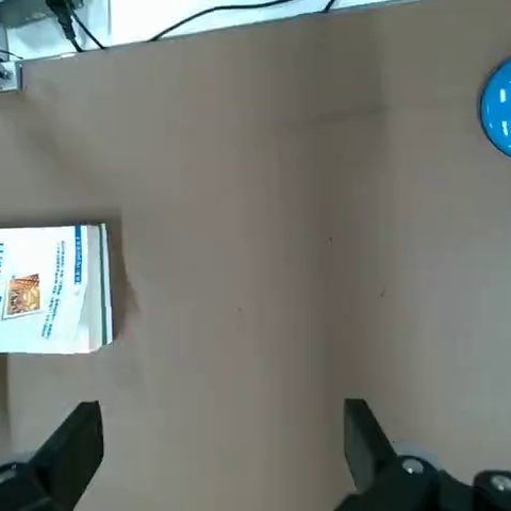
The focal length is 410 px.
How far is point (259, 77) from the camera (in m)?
0.562
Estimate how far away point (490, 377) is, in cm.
53.7
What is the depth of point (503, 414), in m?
0.536
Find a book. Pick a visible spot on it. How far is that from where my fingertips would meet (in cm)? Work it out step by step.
Where the fingertips would meet: at (226, 401), depth ≈ 15.6 cm
Book: at (27, 290), depth ≈ 54.4 cm
Forward = object depth - fingertip depth = 54.4 - 15.6 = 38.8 cm
Right of the fingertips ≈ -28.6 cm
Down from the fingertips ≈ -1.1 cm
Straight-line distance = sqrt(forward^2 + right^2 + down^2) = sqrt(38.8^2 + (-28.6)^2 + (-1.1)^2) = 48.2 cm
